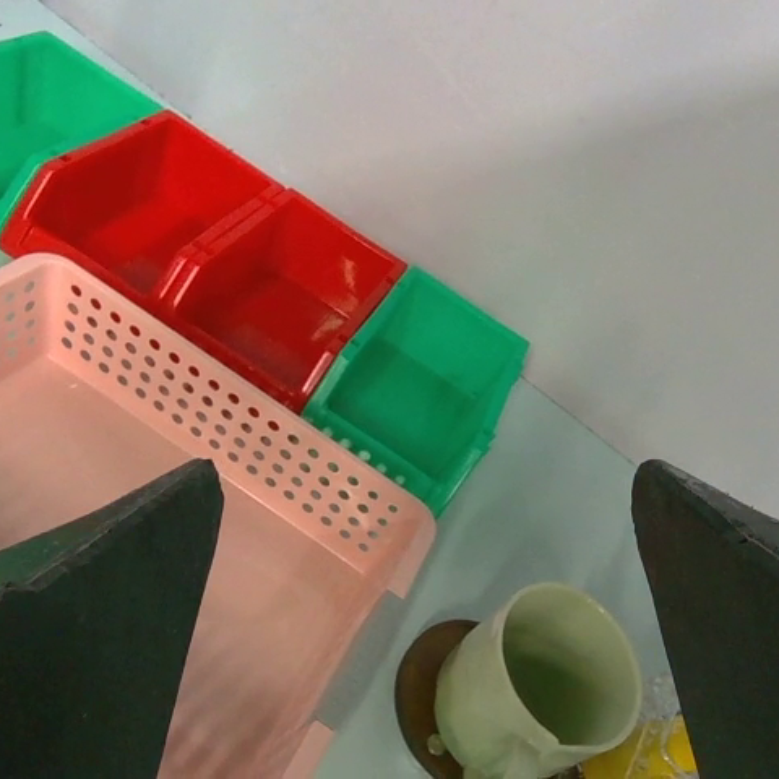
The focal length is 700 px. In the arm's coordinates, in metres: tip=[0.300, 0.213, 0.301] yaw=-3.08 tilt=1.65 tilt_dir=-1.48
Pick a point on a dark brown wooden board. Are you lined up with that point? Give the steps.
Dark brown wooden board: pixel (424, 690)
Where the gripper would land if lowered vertically: below the picture
Error right in the picture ≈ 0.110 m
Error up in the picture ≈ 0.068 m
Picture right, in the arm's axes = (cos(yaw), sin(yaw)) = (cos(-3.08), sin(-3.08)) = (-0.998, -0.062)
Picture up, in the arm's axes = (-sin(yaw), cos(yaw)) = (0.062, -0.998)
Move = error right × picture right + error up × picture up = 0.110 × (-0.998, -0.062) + 0.068 × (0.062, -0.998) = (-0.106, -0.075) m
Target = tip + move = (0.300, 0.213) + (-0.106, -0.075) = (0.194, 0.138) m
Length of the move = √((-0.106)² + (-0.075)²) = 0.130 m
Lined up (within 0.02 m)? 0.130 ≥ 0.02, so no
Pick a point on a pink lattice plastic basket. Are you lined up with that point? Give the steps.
Pink lattice plastic basket: pixel (219, 390)
Where the gripper would land if lowered vertically: below the picture
Error right in the picture ≈ -0.046 m
Error up in the picture ≈ 0.210 m
Picture right, in the arm's axes = (cos(yaw), sin(yaw)) = (cos(-3.08), sin(-3.08)) = (-0.998, -0.062)
Picture up, in the arm's axes = (-sin(yaw), cos(yaw)) = (0.062, -0.998)
Move = error right × picture right + error up × picture up = -0.046 × (-0.998, -0.062) + 0.210 × (0.062, -0.998) = (0.059, -0.207) m
Target = tip + move = (0.300, 0.213) + (0.059, -0.207) = (0.359, 0.006) m
Length of the move = √(0.059² + (-0.207)²) = 0.215 m
Lined up (within 0.02 m)? 0.215 ≥ 0.02, so no
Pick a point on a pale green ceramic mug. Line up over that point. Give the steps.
Pale green ceramic mug: pixel (550, 674)
Where the gripper would land if lowered vertically: below the picture
Error right in the picture ≈ 0.177 m
Error up in the picture ≈ 0.075 m
Picture right, in the arm's axes = (cos(yaw), sin(yaw)) = (cos(-3.08), sin(-3.08)) = (-0.998, -0.062)
Picture up, in the arm's axes = (-sin(yaw), cos(yaw)) = (0.062, -0.998)
Move = error right × picture right + error up × picture up = 0.177 × (-0.998, -0.062) + 0.075 × (0.062, -0.998) = (-0.172, -0.086) m
Target = tip + move = (0.300, 0.213) + (-0.172, -0.086) = (0.128, 0.127) m
Length of the move = √((-0.172)² + (-0.086)²) = 0.192 m
Already lined up (within 0.02 m)? 0.192 ≥ 0.02, so no
